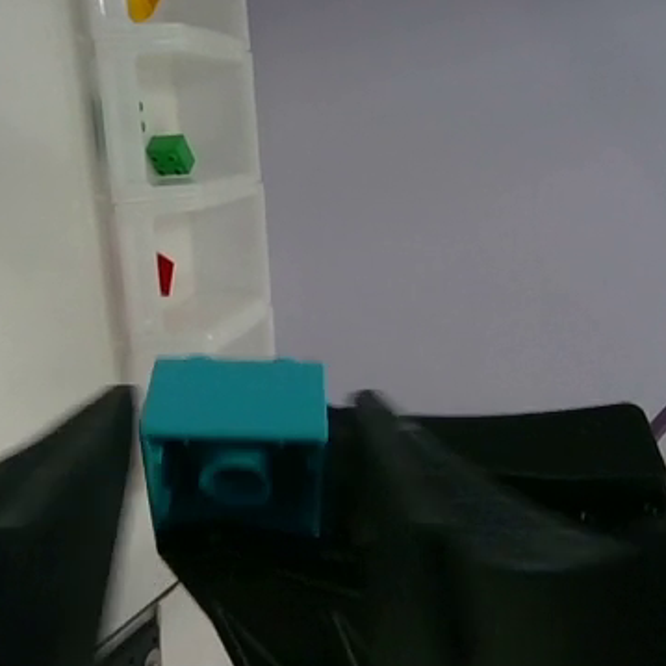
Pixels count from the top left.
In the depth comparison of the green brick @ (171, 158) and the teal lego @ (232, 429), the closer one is the teal lego.
